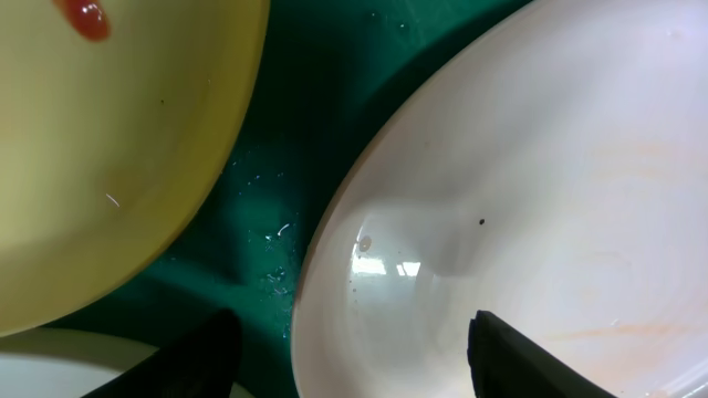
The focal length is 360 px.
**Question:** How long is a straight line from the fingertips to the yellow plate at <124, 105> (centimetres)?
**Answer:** 7.7 centimetres

